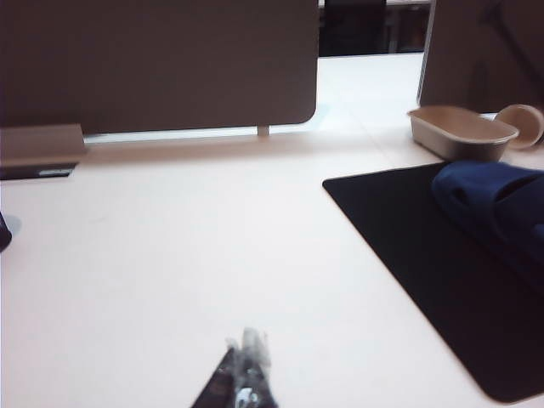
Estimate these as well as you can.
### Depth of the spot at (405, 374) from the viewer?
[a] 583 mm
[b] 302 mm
b

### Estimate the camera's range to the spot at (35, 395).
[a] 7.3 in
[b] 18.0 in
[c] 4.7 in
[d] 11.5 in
d

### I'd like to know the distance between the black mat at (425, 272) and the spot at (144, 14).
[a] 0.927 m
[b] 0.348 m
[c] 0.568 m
c

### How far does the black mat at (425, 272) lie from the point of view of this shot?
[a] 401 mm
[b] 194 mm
a

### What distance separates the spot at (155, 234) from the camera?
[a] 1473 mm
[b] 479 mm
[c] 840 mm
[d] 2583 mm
b

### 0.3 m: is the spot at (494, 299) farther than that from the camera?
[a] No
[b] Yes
b

